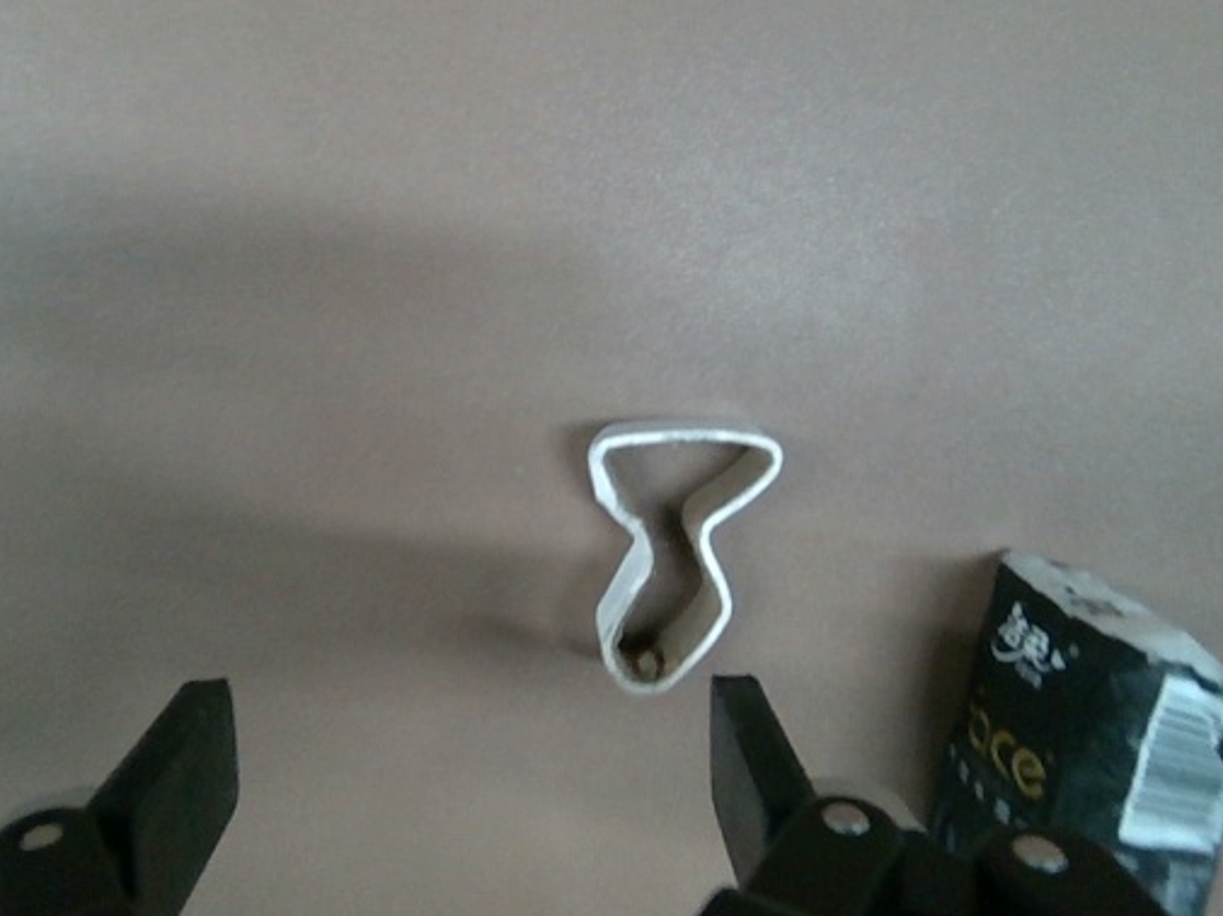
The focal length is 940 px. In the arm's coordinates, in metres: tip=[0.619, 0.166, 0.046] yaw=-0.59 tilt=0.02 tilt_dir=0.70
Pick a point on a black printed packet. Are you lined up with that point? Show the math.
Black printed packet: at (1095, 730)
Where the gripper would land: (482, 615)
Error right in the image ≈ 0.111 m
Error up in the image ≈ -0.008 m
Image right, in the arm's axes = (cos(yaw), sin(yaw)) = (cos(-0.59), sin(-0.59)) = (0.831, -0.556)
Image up, in the arm's axes = (-sin(yaw), cos(yaw)) = (0.556, 0.831)
Move = error right × image right + error up × image up = 0.111 × (0.831, -0.556) + (-0.008) × (0.556, 0.831) = (0.088, -0.068) m
Goal = tip + move = (0.619, 0.166) + (0.088, -0.068) = (0.707, 0.098) m
Length of the move = √(0.088² + (-0.068)²) = 0.111 m
Lined up (within 0.02 m)? 0.111 ≥ 0.02, so no
